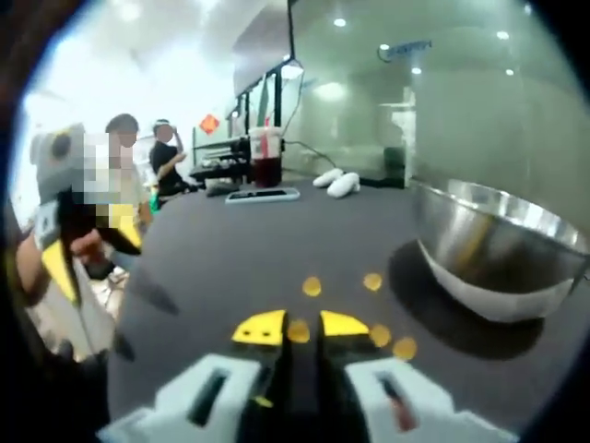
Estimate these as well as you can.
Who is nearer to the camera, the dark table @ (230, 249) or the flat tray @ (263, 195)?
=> Going with the dark table.
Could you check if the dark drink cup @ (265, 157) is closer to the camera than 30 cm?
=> No
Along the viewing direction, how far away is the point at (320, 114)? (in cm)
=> Depth: 92.9 cm.
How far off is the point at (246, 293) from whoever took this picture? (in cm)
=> Its depth is about 14.6 cm.
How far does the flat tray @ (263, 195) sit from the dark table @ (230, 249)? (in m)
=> Straight line: 0.242 m.
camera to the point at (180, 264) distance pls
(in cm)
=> It's roughly 17.9 cm from the lens.
